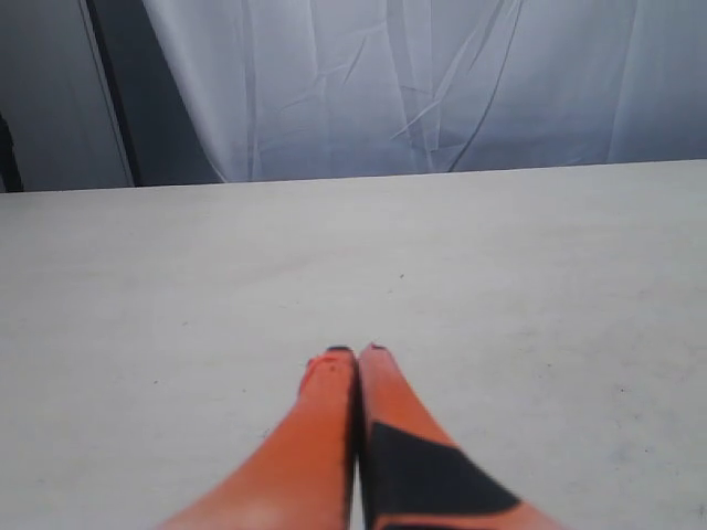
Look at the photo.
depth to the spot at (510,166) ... 792 mm.
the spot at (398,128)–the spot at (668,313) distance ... 432 mm.
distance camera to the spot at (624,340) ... 405 mm.
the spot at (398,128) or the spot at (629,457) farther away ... The spot at (398,128).
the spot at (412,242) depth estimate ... 541 mm.
